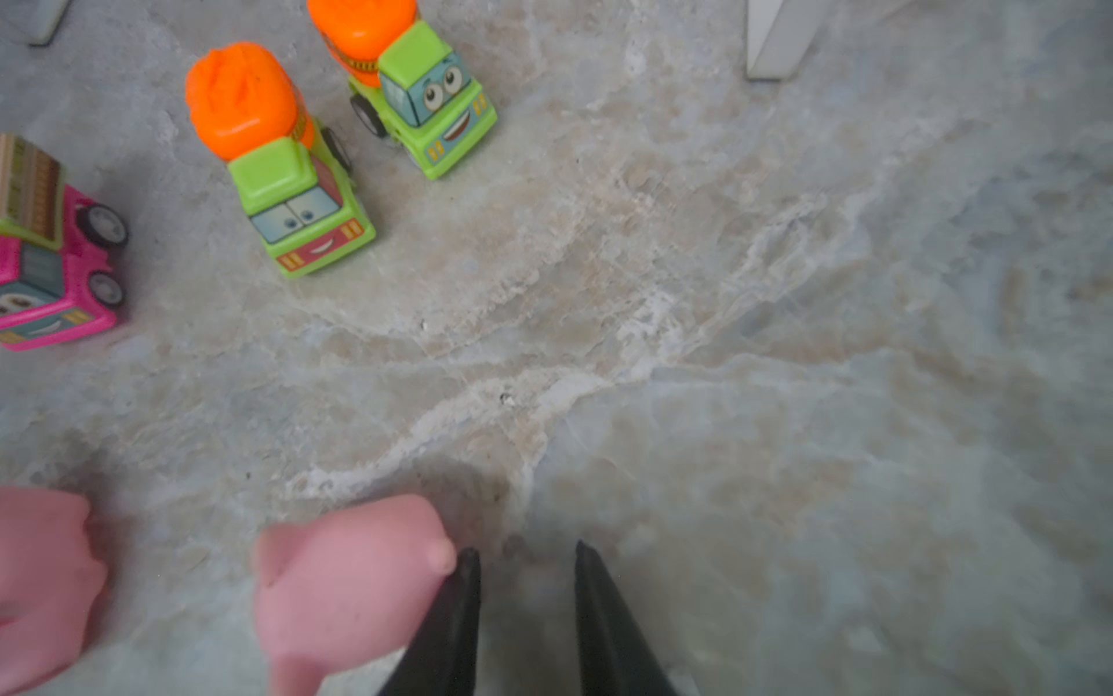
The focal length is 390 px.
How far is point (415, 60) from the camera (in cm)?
10.4
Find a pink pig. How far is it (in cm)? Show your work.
Pixel: (361, 571)
Opposite edges: (255, 619), (451, 572)
Size in the image = sqrt((451 - 255)**2 + (619 - 572)**2) = 202 px
True size ~ 4.1 cm
Distance from the camera = focal length * true size / size in the image = 390 * 4.1 / 202 = 7.9 cm
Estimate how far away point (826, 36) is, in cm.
12.8
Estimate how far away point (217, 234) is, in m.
0.13
